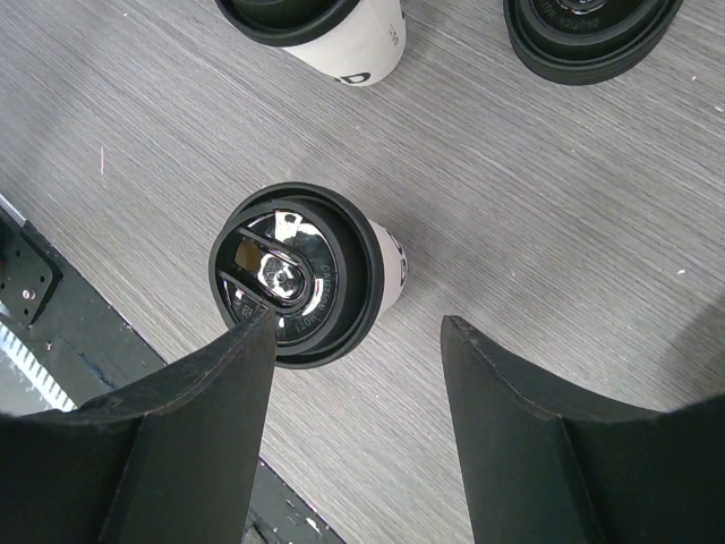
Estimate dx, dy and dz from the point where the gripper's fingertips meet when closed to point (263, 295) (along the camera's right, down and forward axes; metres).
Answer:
(-0.044, -0.007, 0.055)

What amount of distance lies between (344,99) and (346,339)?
0.188 metres

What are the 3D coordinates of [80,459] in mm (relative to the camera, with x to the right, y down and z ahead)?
(-33, 22, 50)

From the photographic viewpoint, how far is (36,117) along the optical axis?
417 mm

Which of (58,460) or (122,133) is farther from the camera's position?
(122,133)

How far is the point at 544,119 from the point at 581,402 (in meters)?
0.240

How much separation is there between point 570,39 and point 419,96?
9.7cm

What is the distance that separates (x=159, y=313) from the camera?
378 millimetres

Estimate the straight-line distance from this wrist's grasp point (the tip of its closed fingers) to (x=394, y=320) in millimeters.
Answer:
162

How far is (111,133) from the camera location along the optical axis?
1.269 ft

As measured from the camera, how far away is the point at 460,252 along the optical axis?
0.291 meters

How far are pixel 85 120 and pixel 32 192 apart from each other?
0.312 ft

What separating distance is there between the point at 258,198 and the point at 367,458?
8.19 inches

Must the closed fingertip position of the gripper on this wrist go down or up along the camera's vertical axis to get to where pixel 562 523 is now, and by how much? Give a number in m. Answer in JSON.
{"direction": "down", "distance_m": 0.020}

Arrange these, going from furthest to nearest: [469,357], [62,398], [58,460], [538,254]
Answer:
[62,398] → [538,254] → [469,357] → [58,460]

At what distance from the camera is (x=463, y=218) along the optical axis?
290mm

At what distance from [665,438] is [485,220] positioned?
251 mm

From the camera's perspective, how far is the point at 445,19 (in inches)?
11.30

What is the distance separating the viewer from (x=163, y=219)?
0.372 m

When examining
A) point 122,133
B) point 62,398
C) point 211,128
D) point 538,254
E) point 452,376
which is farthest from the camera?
point 62,398

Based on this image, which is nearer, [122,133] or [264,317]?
[264,317]

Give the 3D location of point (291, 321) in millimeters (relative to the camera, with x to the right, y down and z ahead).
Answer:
(-33, 22, 200)

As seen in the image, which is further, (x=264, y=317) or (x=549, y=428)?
(x=264, y=317)

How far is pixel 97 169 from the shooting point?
394 millimetres

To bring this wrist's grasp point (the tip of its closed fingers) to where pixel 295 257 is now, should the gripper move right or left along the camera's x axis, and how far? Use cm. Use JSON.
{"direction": "left", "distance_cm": 2.8}

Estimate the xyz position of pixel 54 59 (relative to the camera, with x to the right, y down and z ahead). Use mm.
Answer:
(-286, -196, 405)

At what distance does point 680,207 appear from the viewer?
24.9 cm
